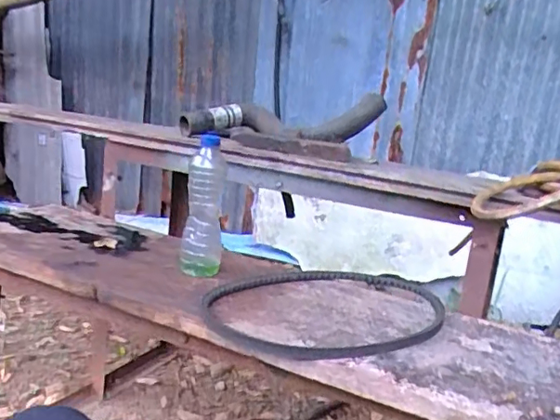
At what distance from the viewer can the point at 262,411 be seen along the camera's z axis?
53.53 inches

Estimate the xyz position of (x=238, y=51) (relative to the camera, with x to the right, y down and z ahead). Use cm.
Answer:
(-19.7, -74.7, 266.0)

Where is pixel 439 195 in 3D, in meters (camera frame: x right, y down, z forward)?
(0.249, -0.022, 0.877)

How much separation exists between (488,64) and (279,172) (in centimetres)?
110.6

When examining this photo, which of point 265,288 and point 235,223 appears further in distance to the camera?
point 235,223

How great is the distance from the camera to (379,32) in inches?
76.07

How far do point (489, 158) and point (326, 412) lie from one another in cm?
104.1

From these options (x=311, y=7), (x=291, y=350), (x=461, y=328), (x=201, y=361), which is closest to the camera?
(x=291, y=350)

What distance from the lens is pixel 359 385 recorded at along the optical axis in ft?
2.179

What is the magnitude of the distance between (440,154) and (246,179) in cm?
111.9

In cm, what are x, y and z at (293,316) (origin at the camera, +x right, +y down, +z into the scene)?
(2.0, 15.1, 80.1)

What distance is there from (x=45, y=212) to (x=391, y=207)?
68.4 centimetres

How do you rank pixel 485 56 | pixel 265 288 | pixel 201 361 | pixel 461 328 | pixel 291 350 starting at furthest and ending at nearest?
pixel 485 56 → pixel 201 361 → pixel 265 288 → pixel 461 328 → pixel 291 350

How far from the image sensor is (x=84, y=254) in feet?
3.227

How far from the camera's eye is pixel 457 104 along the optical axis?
188.6cm

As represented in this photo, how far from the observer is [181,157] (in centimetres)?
111.3

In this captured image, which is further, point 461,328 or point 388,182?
point 388,182

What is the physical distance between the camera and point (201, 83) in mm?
2504

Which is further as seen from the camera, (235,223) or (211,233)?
(235,223)

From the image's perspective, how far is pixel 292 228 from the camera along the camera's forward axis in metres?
2.304

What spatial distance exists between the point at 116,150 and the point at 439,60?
1.153m

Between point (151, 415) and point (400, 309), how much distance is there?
0.694m

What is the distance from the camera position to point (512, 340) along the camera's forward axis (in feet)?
2.661
